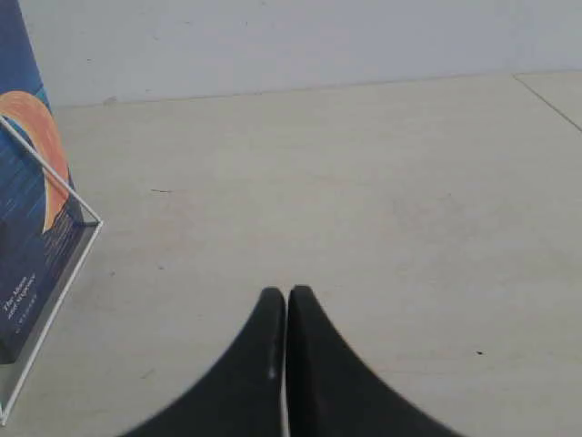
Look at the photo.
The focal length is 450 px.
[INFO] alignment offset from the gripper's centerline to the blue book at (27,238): 186mm to the left; 68mm down
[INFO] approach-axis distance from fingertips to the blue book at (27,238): 197mm
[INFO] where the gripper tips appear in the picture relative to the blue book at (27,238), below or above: below
